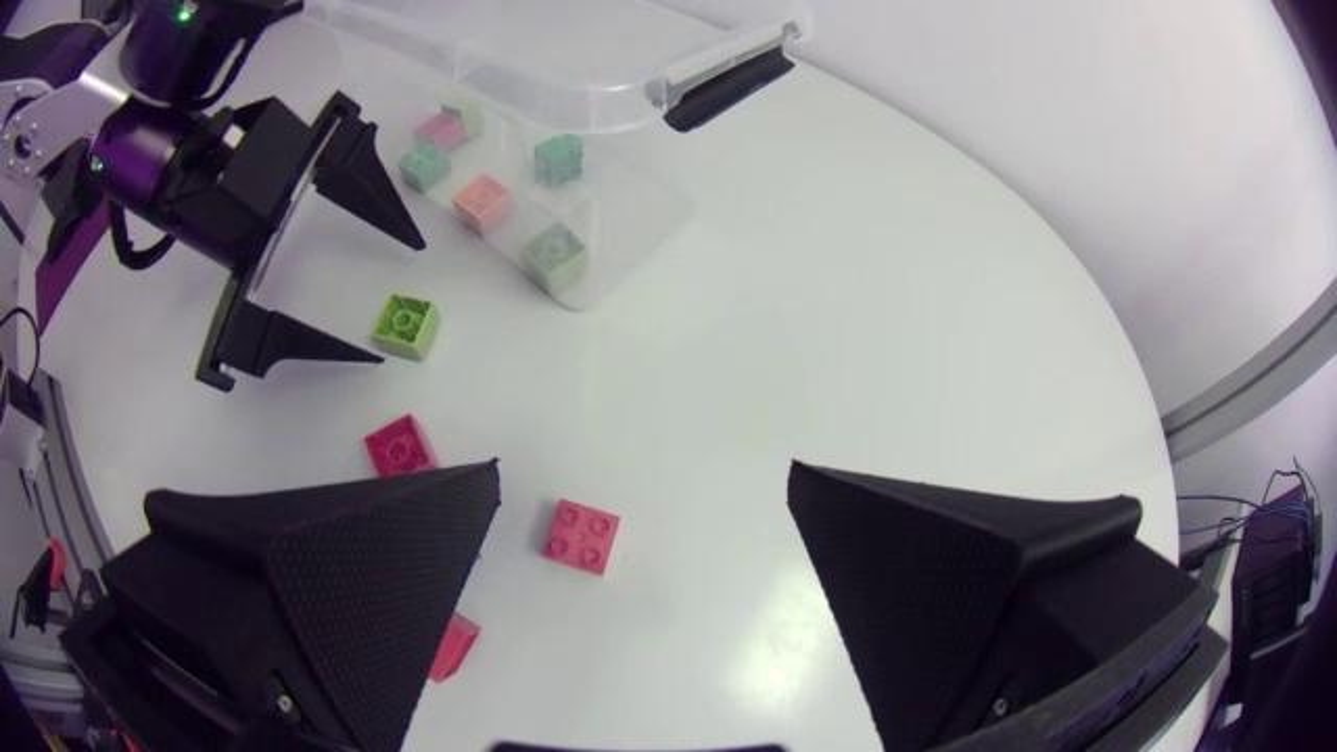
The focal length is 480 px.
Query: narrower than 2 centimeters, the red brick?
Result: no
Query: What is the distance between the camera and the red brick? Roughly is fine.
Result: The camera sees the red brick at a depth of 22 centimeters.
